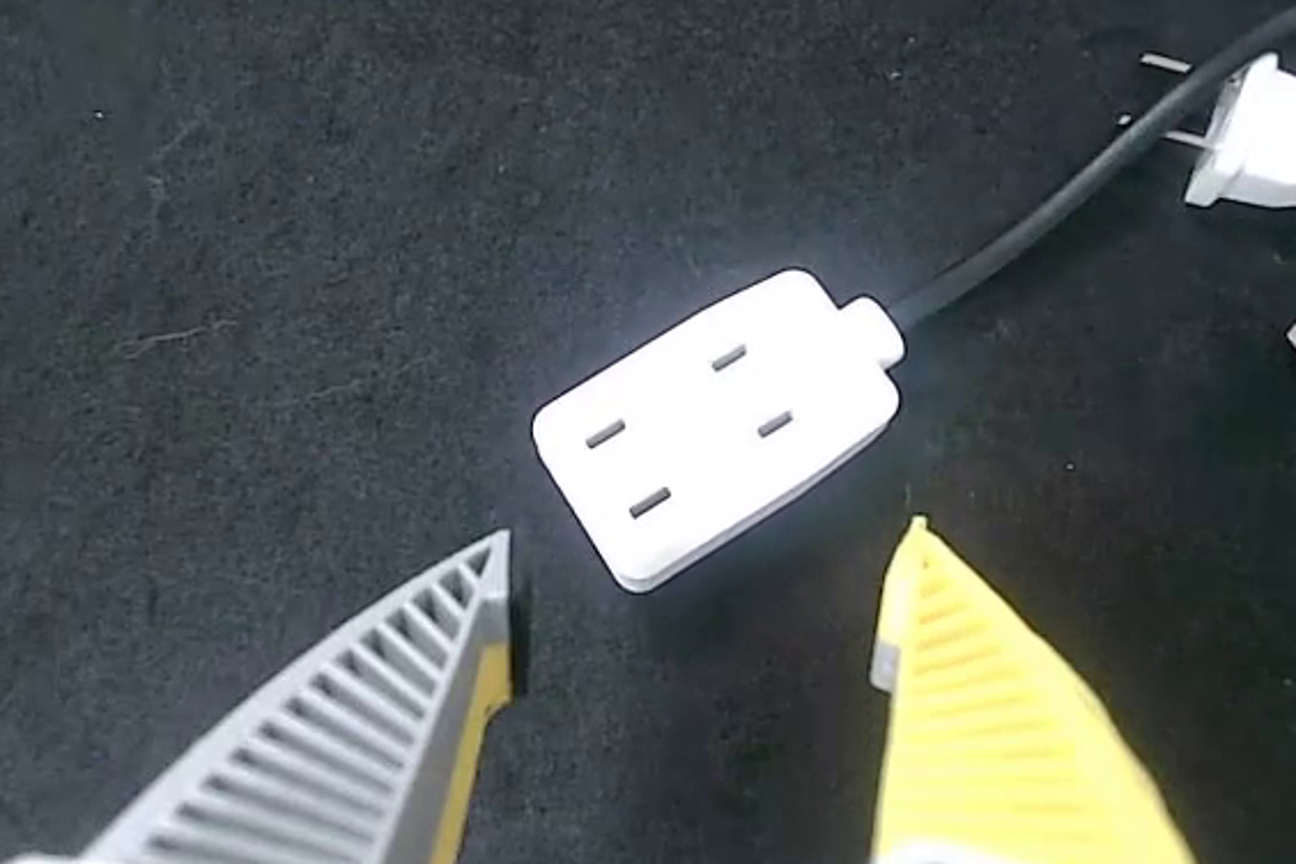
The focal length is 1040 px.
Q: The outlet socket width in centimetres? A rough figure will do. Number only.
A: 3
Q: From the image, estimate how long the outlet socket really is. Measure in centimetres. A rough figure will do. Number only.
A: 5
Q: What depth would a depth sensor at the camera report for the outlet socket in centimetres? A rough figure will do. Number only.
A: 15
